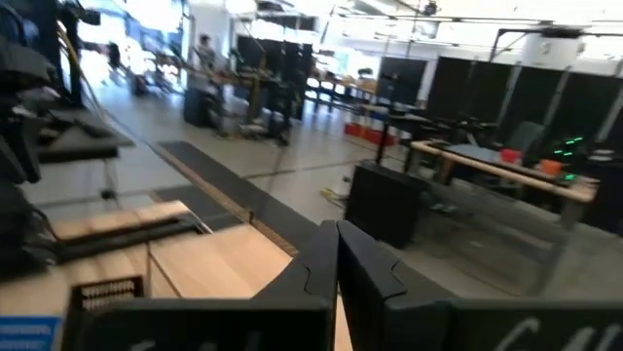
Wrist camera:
> Which is the far one, the surface at <424, 100> or the surface at <226, 66>? Reply in plain English.
Of the pair the surface at <424, 100> and the surface at <226, 66>, the one farther out is the surface at <226, 66>.
> Kindly provide the distance between the surface at <361, 40> and the surface at <424, 100>. Reply in plain English.
A straight line from the surface at <361, 40> to the surface at <424, 100> would be 2.18 meters long.
> Roughly how far is the surface at <226, 66> from the surface at <141, 112> in the actual scene? Reply in plain English.
The surface at <141, 112> lies at a distance from the surface at <226, 66> of about 1.60 meters.
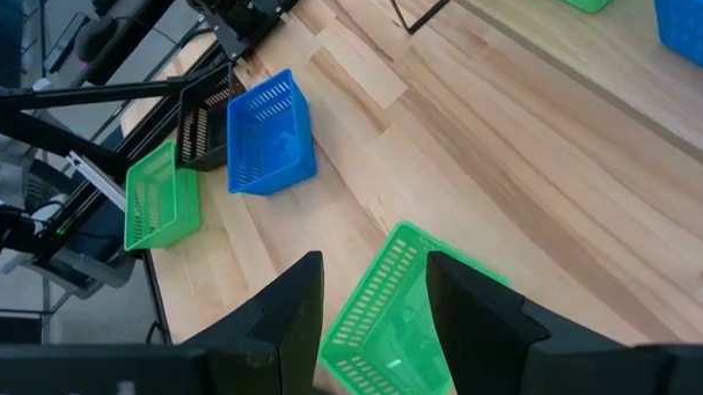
> Which is the far one, the surface at <489, 60> or the surface at <522, 181>? Reply in plain English.
Of the pair the surface at <489, 60> and the surface at <522, 181>, the one farther out is the surface at <489, 60>.
> Kindly provide the distance between the surface at <522, 181> and the surface at <471, 271>. Reply in plain English.
A straight line from the surface at <522, 181> to the surface at <471, 271> would be 0.31 meters long.
> Roughly how far is the surface at <489, 60> from the surface at <483, 236> in the actual scene? Reply in plain English.
The surface at <483, 236> lies at a distance from the surface at <489, 60> of about 0.21 meters.
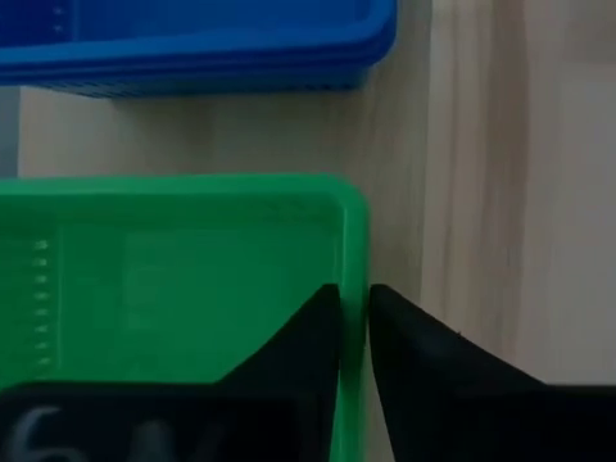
> Which is the far one, the surface at <449, 338> or the surface at <442, 247>? Reply in plain English.
Of the pair the surface at <449, 338> and the surface at <442, 247>, the one farther out is the surface at <442, 247>.
> Kindly provide the distance between the surface at <218, 312> and the surface at <447, 186>. Reply in plain English.
A straight line from the surface at <218, 312> to the surface at <447, 186> would be 0.20 meters long.
> Roughly how far is the surface at <449, 338> from the surface at <442, 247> in the actual scene? Reply in plain English.
The surface at <442, 247> lies at a distance from the surface at <449, 338> of about 0.23 meters.
